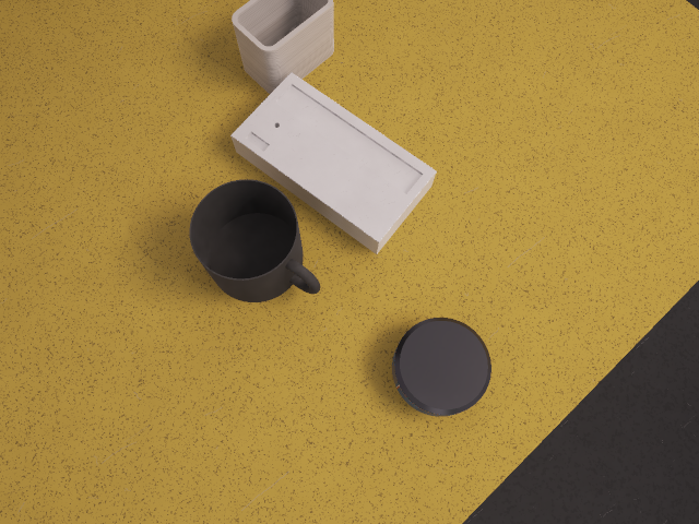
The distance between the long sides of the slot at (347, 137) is 3 centimetres.
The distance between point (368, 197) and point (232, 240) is 14 centimetres.
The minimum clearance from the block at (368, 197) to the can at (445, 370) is 8 centimetres.
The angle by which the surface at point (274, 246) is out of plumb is 90°.
